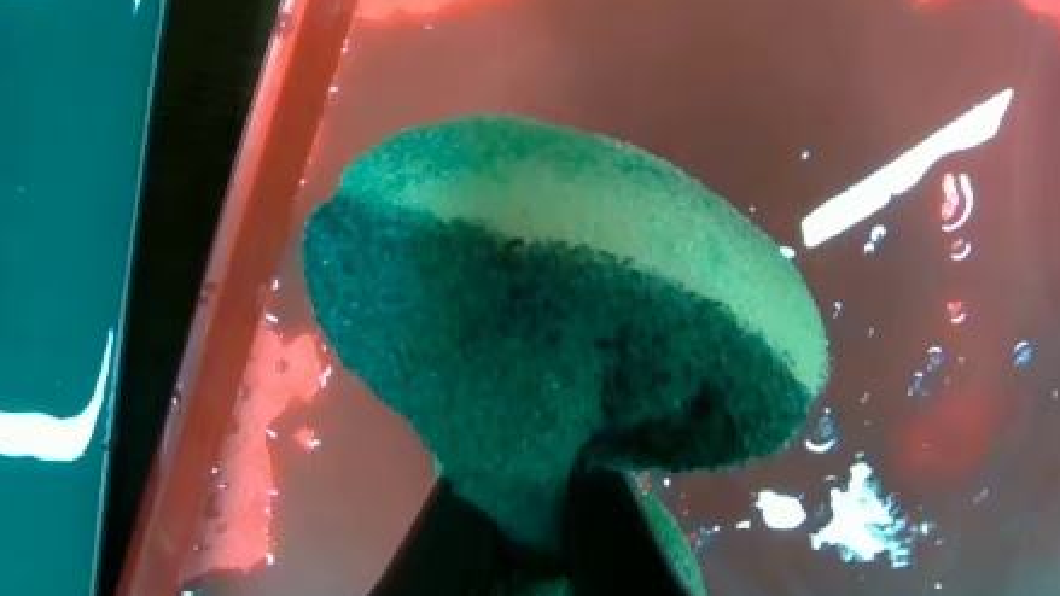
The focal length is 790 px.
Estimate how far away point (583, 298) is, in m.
0.08
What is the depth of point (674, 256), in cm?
7.9
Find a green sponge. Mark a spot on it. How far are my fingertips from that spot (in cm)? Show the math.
Where the fingertips would meet: at (531, 474), depth: about 9.5 cm
Green sponge: at (571, 314), depth: about 7.7 cm
Forward = object depth - fingertip depth = 7.7 - 9.5 = -1.8 cm
Right of the fingertips: about 0.4 cm
Down from the fingertips: about -2.2 cm
Distance = sqrt(forward^2 + right^2 + down^2) = sqrt((-1.8)^2 + 0.4^2 + (-2.2)^2) = 2.9 cm
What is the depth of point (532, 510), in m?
0.08
